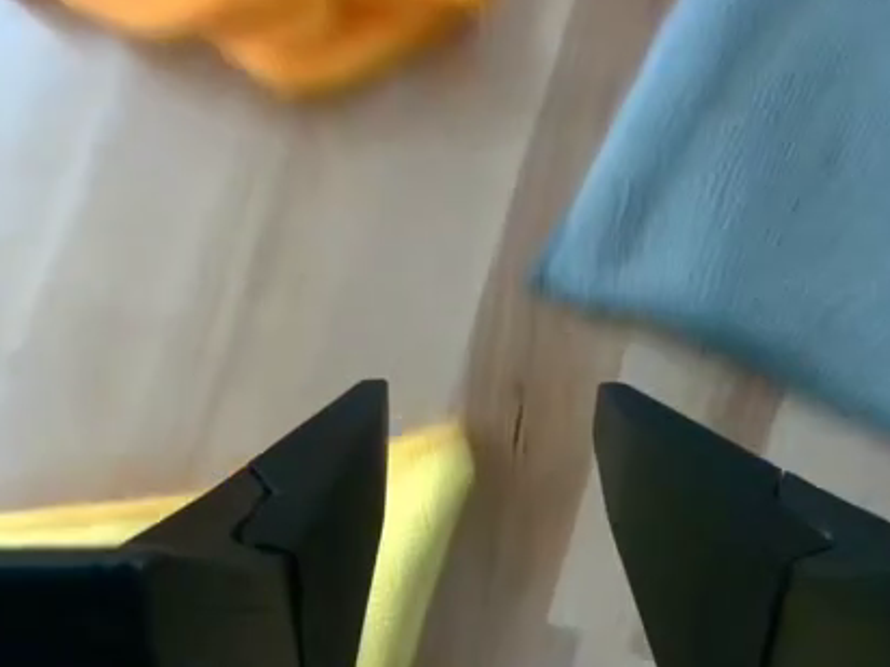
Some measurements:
<question>I want to touch the grey towel at <869, 182>. How should I move, in my own frame? Measure in centimetres. Return JSON. Use signs: + is left and down and forward.</question>
<answer>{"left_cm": -11.4, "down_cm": -1.7, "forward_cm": 10.5}</answer>
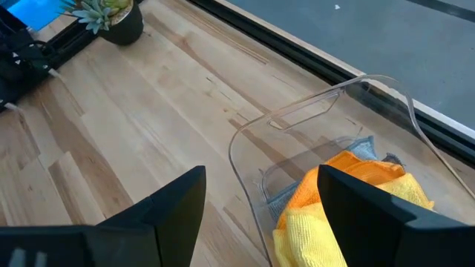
<question>I want to touch the bright yellow towel at <308, 237>. How should I move, in my own frame? Measure in centimetres. Return JSON. Use signs: + is left and down and forward.</question>
<answer>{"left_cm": -4.4, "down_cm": 9.3, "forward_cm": 5.9}</answer>
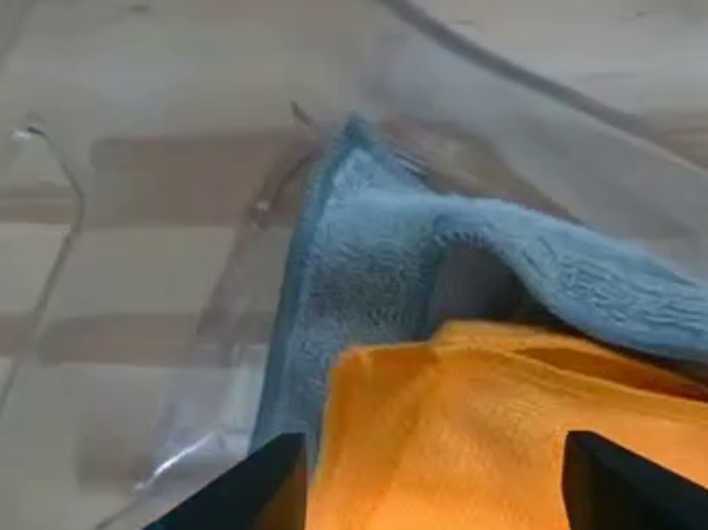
<question>I want to touch the grey towel at <618, 298>. How should I move, in my own frame? Measure in centimetres. Return JSON. Use signs: + is left and down and forward.</question>
<answer>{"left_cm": -4.7, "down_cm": -0.9, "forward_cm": 6.0}</answer>
